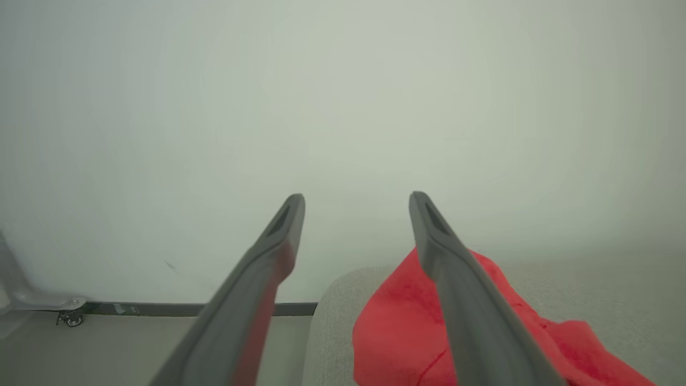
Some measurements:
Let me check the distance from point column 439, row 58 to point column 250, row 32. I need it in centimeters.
38.8 cm
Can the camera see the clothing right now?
yes
